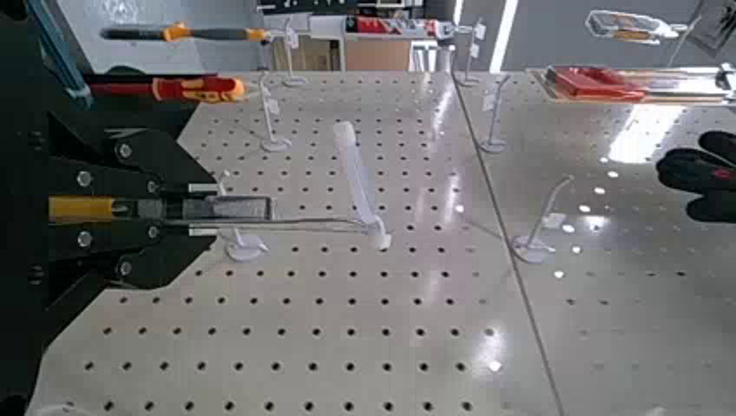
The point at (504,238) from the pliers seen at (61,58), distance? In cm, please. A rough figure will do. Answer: I get 43 centimetres.
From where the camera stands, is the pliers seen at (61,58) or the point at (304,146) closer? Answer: The pliers seen at (61,58), by the look of it.
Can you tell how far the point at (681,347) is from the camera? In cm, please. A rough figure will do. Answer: Its depth is about 31 centimetres.
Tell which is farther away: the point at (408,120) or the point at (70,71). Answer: Farther: the point at (408,120)
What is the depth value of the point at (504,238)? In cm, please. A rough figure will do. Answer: Somewhere near 39 centimetres.
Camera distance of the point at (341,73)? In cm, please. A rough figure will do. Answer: Its depth is about 64 centimetres.
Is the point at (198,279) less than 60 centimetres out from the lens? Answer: Yes.
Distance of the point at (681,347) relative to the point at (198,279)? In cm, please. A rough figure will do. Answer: ~42 centimetres
